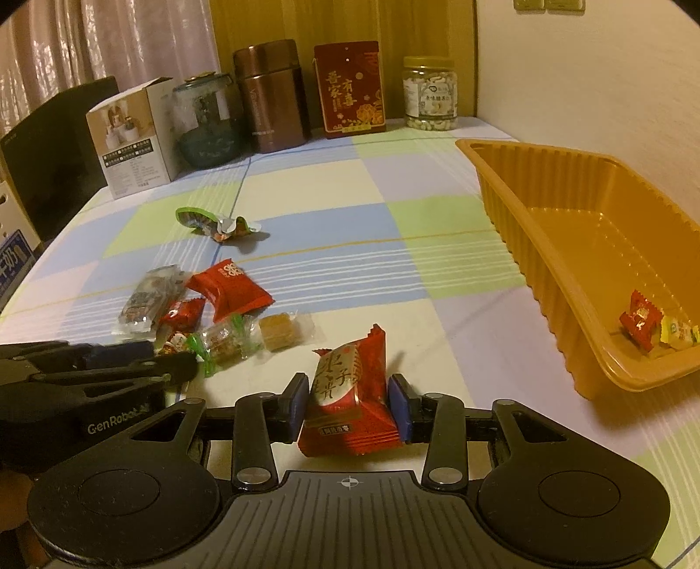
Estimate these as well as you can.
**Question:** the spot at pixel (x=144, y=152) or the spot at pixel (x=330, y=326) nearer to camera
**Answer:** the spot at pixel (x=330, y=326)

**Question:** the spot at pixel (x=443, y=75) or the spot at pixel (x=610, y=354) nearer to camera
**Answer:** the spot at pixel (x=610, y=354)

**Question:** the spot at pixel (x=342, y=239) or the spot at pixel (x=160, y=83) nearer to camera
**Answer:** the spot at pixel (x=342, y=239)

**Question:** Tell me how far into the scene the spot at pixel (x=348, y=168) sits, measured from the camera.
**Answer:** about 0.40 m

**Question:** In the actual world, the spot at pixel (x=330, y=326) is how far from the spot at pixel (x=443, y=75)?
**Answer:** about 0.49 m

